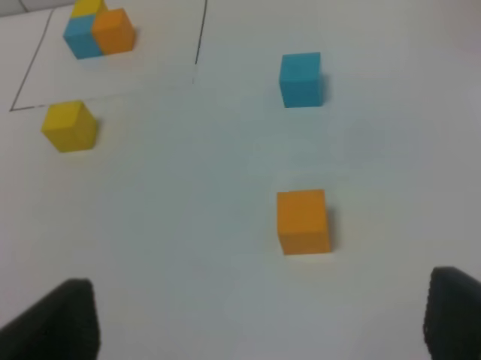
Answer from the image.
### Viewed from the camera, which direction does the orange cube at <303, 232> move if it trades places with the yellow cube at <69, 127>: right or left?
left

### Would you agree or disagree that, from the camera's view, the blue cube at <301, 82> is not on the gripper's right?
disagree

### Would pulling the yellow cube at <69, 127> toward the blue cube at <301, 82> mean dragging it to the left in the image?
no

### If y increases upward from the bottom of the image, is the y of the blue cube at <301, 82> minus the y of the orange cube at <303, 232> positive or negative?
positive

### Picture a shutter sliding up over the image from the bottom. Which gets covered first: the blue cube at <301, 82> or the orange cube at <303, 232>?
the orange cube

